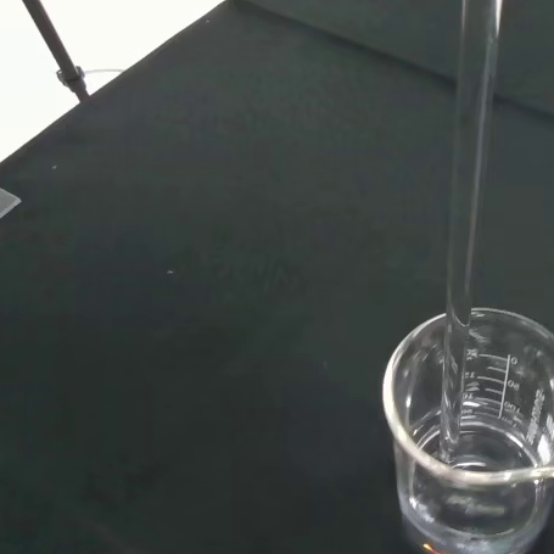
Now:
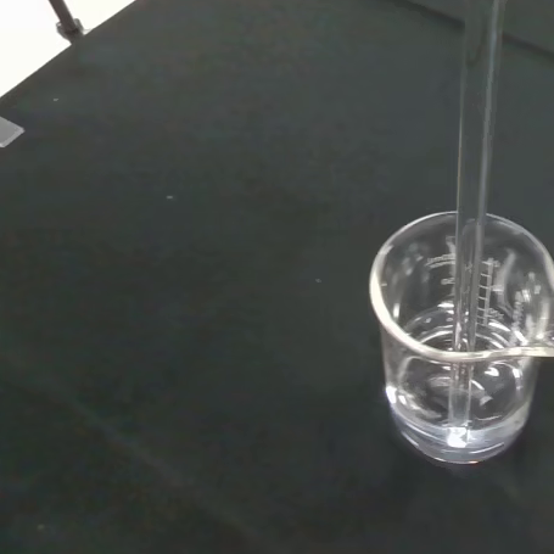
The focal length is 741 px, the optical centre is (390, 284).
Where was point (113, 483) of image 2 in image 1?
out of view
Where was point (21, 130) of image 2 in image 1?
[18, 201]
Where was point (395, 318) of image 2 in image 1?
[407, 417]
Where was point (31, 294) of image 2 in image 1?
[23, 377]
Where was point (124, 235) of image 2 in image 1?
[122, 313]
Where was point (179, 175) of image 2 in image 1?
[180, 248]
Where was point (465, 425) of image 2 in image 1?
[482, 538]
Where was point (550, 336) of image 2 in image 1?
out of view
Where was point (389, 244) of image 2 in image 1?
[400, 346]
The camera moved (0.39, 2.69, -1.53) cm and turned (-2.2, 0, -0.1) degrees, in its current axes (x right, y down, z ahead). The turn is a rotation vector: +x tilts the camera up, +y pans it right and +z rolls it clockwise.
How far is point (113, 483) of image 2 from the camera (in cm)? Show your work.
Same point in image 1: out of view, so can't triangulate
Depth ≈ 33.0 cm
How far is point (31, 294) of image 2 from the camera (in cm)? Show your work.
Same point in image 1: (23, 377)
Lens distortion: small
Corrected for the turn = (23, 377) rotated by (2.2, 0, 0.1) degrees = (24, 348)
Shift in y = 348 − 294 = 54 px
Pixels from centre = 348 − 284 = 64 px
Depth = (focal length × move down − pixels from centre × move ahead) ÷ shift = (741 × 2.69 − 64 × (-1.53)) ÷ 54 = (1993.29 − (-97.92)) ÷ 54 = 2091.21 ÷ 54 = 38.7 cm
